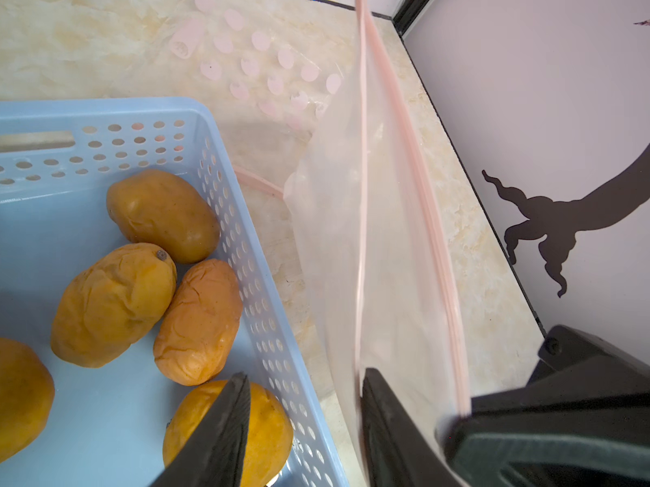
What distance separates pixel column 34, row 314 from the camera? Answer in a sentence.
Its depth is about 0.178 meters.
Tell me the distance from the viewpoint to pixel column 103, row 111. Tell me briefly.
Around 0.168 meters.
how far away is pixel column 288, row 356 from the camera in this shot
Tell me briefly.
Roughly 0.192 meters from the viewpoint.
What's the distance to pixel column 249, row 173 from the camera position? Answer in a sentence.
It's 0.298 meters away.
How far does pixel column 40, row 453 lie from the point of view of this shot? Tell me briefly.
Looks like 0.165 meters.
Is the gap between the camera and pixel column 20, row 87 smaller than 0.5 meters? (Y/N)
Y
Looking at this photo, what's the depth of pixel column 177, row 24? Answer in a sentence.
It's about 0.308 meters away.
